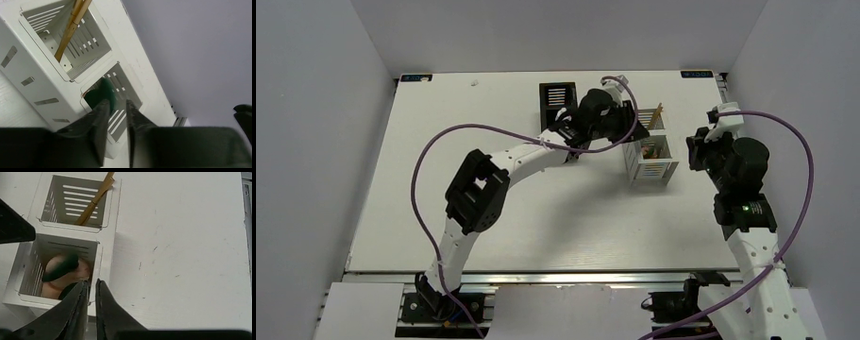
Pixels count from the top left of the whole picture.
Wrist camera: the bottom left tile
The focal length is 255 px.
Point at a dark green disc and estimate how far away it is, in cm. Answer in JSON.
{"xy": [60, 267], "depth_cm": 32.2}
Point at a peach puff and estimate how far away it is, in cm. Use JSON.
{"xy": [84, 270], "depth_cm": 34.0}
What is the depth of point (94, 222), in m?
0.420
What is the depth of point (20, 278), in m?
0.269
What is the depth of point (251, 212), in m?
0.516
